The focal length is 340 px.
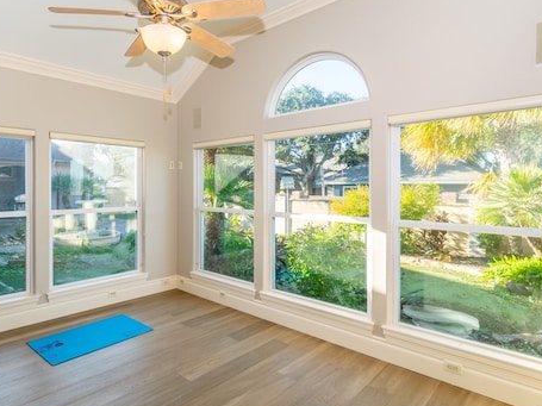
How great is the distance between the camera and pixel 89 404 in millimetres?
2336

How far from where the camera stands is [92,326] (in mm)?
3587

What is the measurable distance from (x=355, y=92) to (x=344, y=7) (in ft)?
2.68

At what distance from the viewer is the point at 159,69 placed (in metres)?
4.37

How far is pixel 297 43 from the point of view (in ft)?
12.0

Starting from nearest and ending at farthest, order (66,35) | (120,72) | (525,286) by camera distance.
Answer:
(525,286)
(66,35)
(120,72)

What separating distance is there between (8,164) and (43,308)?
172 cm

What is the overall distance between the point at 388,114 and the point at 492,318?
183cm

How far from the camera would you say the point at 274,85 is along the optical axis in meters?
3.86

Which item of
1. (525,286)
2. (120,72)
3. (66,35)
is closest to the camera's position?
(525,286)

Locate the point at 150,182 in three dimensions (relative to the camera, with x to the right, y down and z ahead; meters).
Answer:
(-1.78, -0.30, 4.74)

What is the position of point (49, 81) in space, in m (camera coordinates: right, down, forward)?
(-2.61, -1.43, 3.62)

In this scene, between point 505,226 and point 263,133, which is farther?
point 263,133

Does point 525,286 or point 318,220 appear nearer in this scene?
point 525,286

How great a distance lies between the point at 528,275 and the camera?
274 cm

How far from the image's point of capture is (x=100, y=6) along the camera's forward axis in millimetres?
3158

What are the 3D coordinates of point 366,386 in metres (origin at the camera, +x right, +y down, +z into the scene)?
(0.73, 1.44, 2.82)

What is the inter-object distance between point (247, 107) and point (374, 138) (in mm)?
1642

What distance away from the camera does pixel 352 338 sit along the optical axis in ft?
11.2

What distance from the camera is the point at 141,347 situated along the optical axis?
3210 millimetres

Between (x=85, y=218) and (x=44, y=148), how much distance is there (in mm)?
1019

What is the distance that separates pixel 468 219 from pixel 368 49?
1.72 meters

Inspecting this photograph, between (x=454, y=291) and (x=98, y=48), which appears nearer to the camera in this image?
(x=454, y=291)
